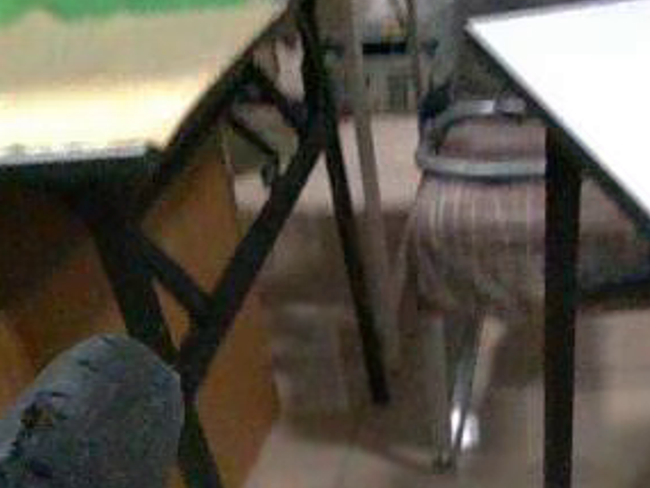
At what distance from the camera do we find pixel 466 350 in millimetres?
1229

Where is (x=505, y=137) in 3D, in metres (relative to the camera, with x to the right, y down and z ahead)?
(0.232, -0.135, 1.175)

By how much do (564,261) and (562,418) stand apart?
16.2 centimetres

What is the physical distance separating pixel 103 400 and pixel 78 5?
880 millimetres

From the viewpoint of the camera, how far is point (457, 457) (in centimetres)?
124.7

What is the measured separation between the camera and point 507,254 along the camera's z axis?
1.019 m

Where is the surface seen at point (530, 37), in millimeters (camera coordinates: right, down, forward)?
(145, -145, 648)

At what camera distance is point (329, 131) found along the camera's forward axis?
116.3 centimetres

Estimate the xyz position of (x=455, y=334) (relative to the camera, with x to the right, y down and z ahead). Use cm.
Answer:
(17.1, 11.9, 119.3)

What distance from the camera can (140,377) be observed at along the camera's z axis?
0.091 metres

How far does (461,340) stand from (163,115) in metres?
0.696

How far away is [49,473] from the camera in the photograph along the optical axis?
0.242 ft

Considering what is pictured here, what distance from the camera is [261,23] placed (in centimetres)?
79.4

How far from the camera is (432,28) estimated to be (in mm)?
1147

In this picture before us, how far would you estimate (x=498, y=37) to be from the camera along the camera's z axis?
2.167 feet
